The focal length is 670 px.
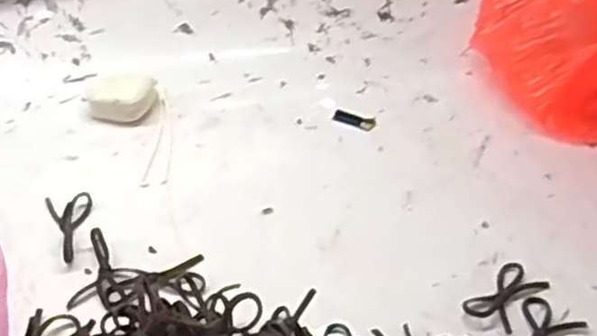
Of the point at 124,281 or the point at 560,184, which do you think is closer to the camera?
the point at 124,281

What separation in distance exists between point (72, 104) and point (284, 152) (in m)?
0.214

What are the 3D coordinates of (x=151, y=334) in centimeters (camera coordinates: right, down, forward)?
(-8.7, 9.7, 39.5)

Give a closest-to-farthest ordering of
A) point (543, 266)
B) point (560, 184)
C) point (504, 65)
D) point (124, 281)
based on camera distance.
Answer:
point (124, 281) < point (543, 266) < point (560, 184) < point (504, 65)

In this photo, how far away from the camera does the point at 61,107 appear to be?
2.101 ft

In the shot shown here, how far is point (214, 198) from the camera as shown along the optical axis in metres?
0.562

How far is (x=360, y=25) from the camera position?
0.747 m

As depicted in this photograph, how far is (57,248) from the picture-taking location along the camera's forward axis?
50.4cm

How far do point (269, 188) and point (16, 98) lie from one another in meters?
0.270

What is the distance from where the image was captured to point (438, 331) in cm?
48.8

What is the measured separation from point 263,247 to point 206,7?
0.298m

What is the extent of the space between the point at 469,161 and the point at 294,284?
233 mm

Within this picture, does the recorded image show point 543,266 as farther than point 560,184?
No

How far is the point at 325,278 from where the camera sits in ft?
1.700

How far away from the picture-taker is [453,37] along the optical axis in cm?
78.4

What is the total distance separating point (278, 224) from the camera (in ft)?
1.808

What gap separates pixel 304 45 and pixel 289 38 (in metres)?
0.018

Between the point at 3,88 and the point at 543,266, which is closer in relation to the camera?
the point at 543,266

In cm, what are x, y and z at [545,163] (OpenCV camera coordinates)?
(22.7, -0.4, 63.6)

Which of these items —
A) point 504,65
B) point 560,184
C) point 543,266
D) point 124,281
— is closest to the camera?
point 124,281

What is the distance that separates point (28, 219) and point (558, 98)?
0.509 m

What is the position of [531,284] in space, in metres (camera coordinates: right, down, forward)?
(0.176, 0.088, 0.524)

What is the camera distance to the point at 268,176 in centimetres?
59.1
